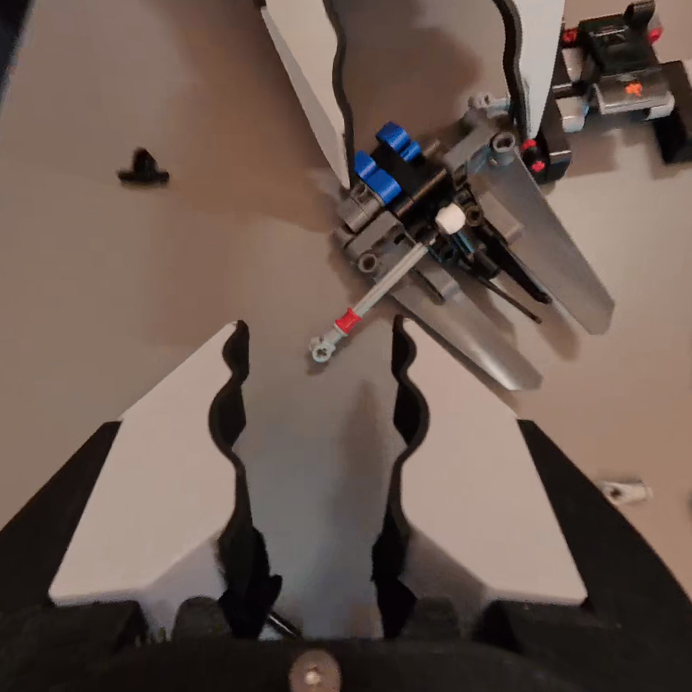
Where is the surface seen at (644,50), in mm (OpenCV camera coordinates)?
(117, -116, 192)

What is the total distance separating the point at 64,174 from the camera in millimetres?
216

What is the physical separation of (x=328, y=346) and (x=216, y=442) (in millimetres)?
97

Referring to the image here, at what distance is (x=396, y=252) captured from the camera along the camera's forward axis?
18.3 centimetres

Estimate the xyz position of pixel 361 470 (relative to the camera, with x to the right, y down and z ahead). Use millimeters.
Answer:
(5, 49, 176)

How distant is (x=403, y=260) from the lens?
17.2cm

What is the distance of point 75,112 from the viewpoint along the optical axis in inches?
8.82

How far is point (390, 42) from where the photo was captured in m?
0.219

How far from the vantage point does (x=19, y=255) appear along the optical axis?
0.208 meters

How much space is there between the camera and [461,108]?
0.208 meters

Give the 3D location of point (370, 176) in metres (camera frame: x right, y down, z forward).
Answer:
(0.008, -0.067, 0.184)

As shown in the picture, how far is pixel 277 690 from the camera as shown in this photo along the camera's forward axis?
46 millimetres

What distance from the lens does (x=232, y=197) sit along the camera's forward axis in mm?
207
